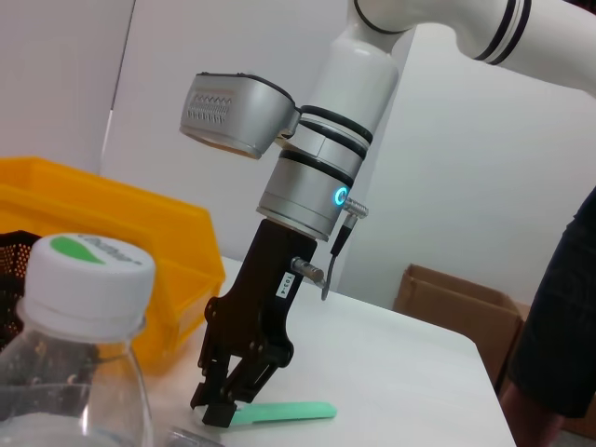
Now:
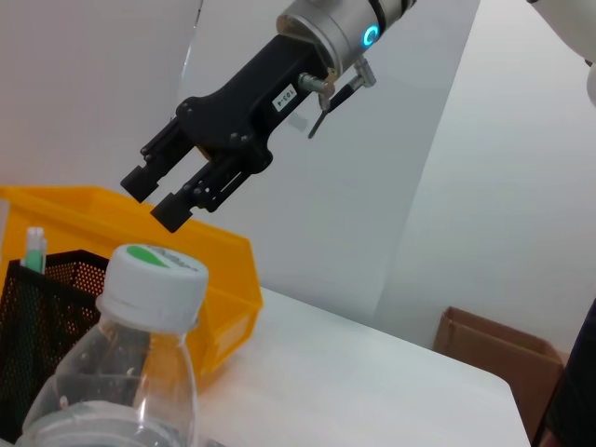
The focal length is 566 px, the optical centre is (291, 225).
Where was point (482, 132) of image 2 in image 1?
[440, 89]
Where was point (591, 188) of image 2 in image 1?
[546, 142]
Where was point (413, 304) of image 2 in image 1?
[376, 264]
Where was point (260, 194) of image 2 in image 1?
[218, 160]
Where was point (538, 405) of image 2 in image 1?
[497, 355]
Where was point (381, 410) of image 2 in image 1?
[350, 378]
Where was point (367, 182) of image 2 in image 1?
hidden
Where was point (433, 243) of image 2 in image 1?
[394, 202]
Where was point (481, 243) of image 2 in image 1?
[441, 200]
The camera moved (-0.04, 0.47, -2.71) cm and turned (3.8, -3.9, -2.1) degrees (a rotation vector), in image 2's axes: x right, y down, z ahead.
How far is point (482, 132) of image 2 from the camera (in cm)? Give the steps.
In image 1: (440, 89)
Lens distortion: small
Corrected for the turn = (440, 89) rotated by (-3.8, 3.9, 2.1) degrees = (484, 132)
Disparity in x = 484 - 482 = 2 px, too small to triangulate
Estimated depth ≈ 249.4 cm
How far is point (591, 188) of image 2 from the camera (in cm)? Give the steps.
In image 1: (546, 142)
Lens distortion: small
Corrected for the turn = (546, 142) rotated by (-3.8, 3.9, 2.1) degrees = (594, 188)
Disparity in x = 594 - 591 = 3 px, too small to triangulate
Estimated depth ≈ 244.7 cm
